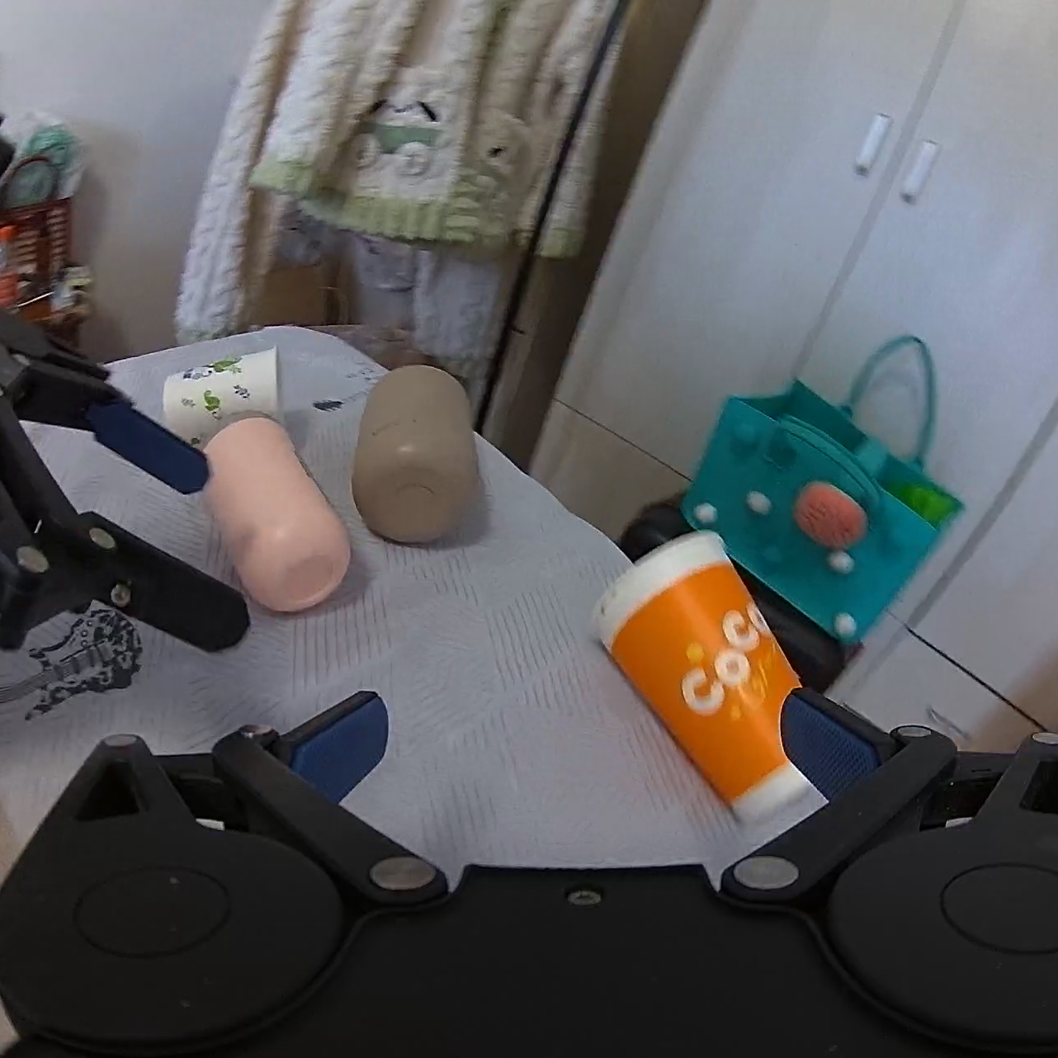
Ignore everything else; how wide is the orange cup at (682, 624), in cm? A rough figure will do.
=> About 7 cm
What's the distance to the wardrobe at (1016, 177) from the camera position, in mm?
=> About 527 mm
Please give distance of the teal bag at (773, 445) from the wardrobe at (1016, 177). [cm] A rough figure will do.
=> About 52 cm
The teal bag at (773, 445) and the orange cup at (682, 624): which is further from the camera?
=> The teal bag
